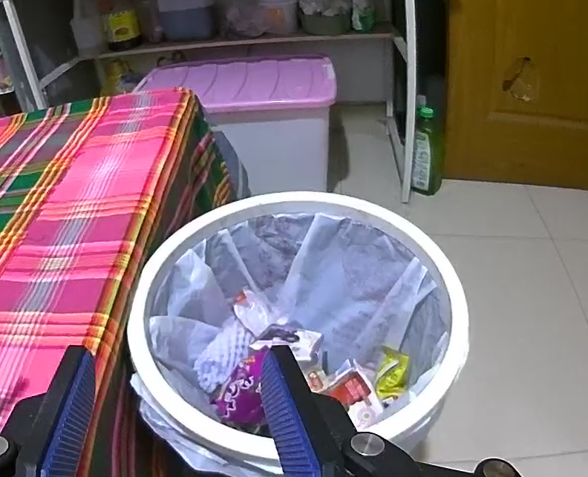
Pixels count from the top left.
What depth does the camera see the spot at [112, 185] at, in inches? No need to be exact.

16

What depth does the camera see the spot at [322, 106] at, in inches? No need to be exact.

40

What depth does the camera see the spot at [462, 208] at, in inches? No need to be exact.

47

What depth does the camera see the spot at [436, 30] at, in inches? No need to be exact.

44

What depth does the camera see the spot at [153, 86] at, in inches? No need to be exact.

45

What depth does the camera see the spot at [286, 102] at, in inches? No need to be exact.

40

